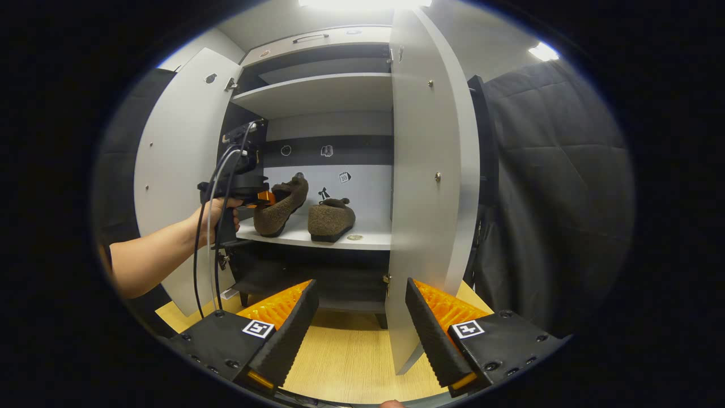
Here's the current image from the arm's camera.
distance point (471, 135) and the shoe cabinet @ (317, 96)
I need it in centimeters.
~51.4 cm

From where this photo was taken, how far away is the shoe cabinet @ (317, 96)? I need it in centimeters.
I'd say 43.1 cm.

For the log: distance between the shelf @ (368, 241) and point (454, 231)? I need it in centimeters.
Close to 30.3 cm.

